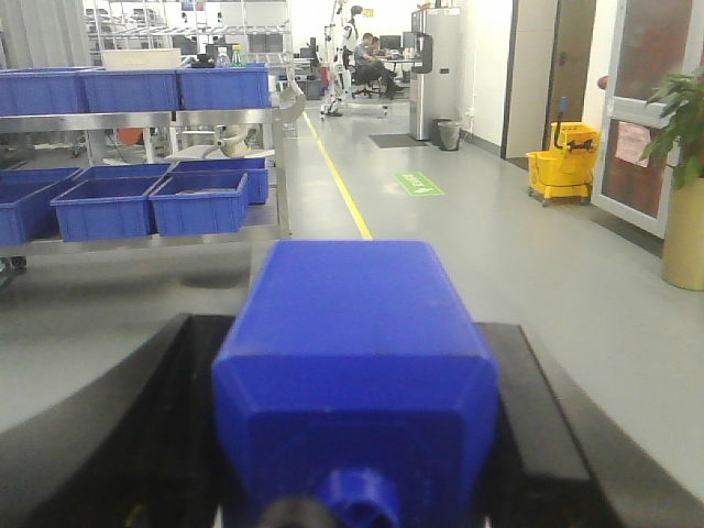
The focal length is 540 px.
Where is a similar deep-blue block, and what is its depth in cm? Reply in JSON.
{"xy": [359, 363], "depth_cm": 7.9}
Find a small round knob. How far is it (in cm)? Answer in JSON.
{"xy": [361, 497], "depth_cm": 7.4}
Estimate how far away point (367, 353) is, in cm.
8.1
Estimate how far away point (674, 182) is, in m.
2.391
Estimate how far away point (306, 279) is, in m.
0.109
